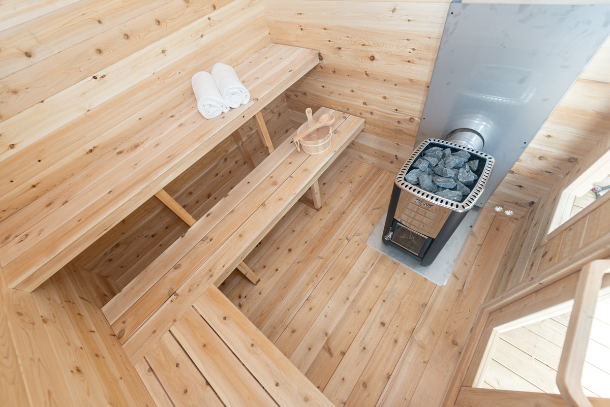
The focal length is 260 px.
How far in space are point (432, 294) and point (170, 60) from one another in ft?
6.85

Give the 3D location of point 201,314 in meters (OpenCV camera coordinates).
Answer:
(-0.49, 0.52, 1.21)

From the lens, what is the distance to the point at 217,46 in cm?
167

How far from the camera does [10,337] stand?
700 mm

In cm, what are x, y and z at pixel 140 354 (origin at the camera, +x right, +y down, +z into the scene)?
(-71, 65, 111)

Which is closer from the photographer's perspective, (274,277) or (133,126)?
(133,126)

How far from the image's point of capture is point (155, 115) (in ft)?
5.02

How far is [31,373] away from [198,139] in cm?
107

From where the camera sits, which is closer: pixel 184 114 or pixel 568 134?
pixel 568 134

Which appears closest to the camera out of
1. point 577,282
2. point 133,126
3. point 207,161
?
point 577,282

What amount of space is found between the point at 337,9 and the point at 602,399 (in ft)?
6.01

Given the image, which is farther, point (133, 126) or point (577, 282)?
point (133, 126)

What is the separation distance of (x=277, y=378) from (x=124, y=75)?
163 centimetres

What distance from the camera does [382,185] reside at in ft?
7.02

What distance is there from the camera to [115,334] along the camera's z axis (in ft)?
3.83

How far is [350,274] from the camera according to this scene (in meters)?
1.72

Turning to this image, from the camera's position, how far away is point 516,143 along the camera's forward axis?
131 centimetres

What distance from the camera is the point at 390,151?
6.63 ft

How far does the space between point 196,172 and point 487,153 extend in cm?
207

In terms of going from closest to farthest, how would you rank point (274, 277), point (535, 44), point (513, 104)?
point (535, 44), point (513, 104), point (274, 277)

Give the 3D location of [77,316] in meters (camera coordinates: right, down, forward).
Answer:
(-0.91, 0.45, 1.02)

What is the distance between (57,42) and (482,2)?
1822mm

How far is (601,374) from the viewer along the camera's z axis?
82 centimetres
